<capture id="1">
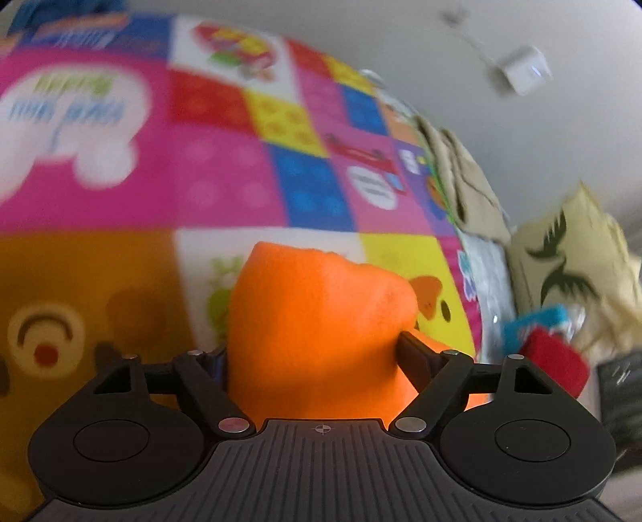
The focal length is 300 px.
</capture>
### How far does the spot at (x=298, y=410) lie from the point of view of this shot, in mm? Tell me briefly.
Looks like 110 mm.

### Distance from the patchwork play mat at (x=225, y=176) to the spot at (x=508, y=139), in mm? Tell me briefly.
The distance is about 1084 mm.

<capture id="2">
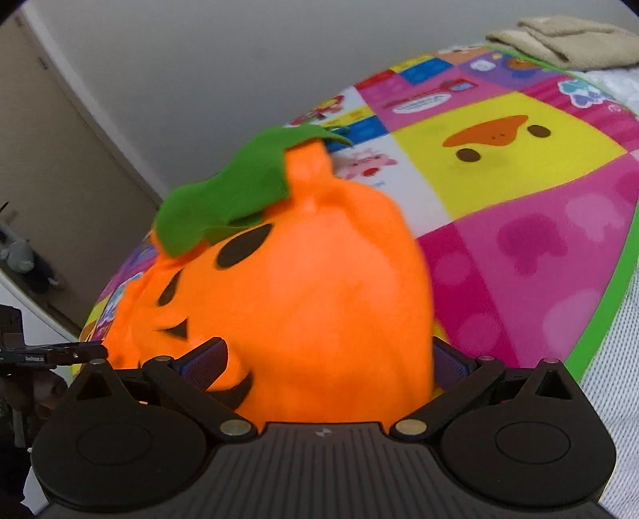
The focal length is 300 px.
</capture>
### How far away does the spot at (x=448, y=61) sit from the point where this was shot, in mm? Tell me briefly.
About 436 mm from the camera.

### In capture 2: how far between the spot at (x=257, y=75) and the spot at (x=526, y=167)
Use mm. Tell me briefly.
Somewhere around 962 mm.

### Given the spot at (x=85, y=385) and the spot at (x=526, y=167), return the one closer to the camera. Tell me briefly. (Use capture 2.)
The spot at (x=85, y=385) is in front.

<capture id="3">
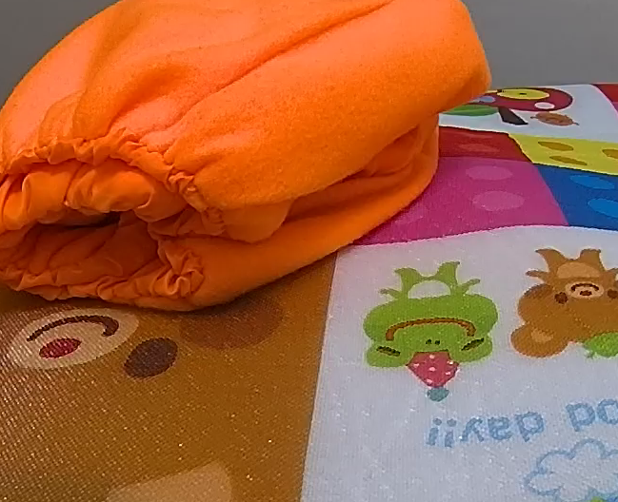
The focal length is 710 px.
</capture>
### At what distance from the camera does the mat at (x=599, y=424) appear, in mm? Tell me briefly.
It's 170 mm away.

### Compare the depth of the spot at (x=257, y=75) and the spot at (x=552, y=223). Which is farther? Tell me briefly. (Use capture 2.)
The spot at (x=257, y=75) lies farther out.

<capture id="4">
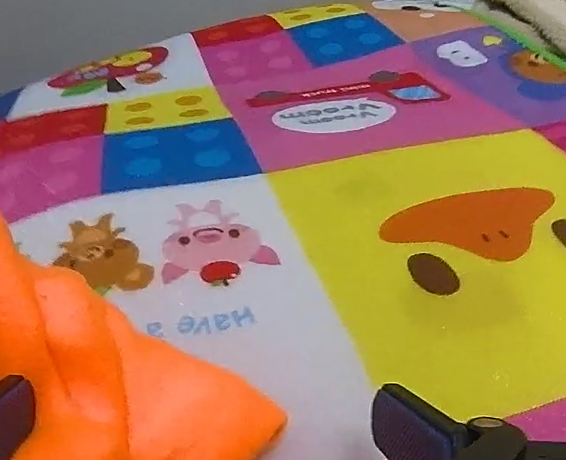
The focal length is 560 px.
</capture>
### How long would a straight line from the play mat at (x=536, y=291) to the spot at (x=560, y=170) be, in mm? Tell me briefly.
Best guess: 117 mm.

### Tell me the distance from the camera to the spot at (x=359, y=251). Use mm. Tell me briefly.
Looks like 263 mm.

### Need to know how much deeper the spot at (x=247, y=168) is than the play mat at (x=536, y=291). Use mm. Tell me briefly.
101 mm, approximately.

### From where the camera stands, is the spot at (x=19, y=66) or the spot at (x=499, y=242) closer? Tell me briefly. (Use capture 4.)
The spot at (x=499, y=242), I think.

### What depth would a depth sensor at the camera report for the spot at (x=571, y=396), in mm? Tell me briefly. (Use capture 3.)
I'd say 182 mm.

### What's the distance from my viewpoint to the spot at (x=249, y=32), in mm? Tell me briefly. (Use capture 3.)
I'd say 240 mm.

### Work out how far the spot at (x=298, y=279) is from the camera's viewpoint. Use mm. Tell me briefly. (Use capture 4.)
Looks like 247 mm.

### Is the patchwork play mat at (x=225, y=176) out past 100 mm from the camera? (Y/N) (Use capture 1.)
Y

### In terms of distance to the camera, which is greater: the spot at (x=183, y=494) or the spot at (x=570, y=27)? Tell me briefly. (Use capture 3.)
The spot at (x=570, y=27) is the farther one.

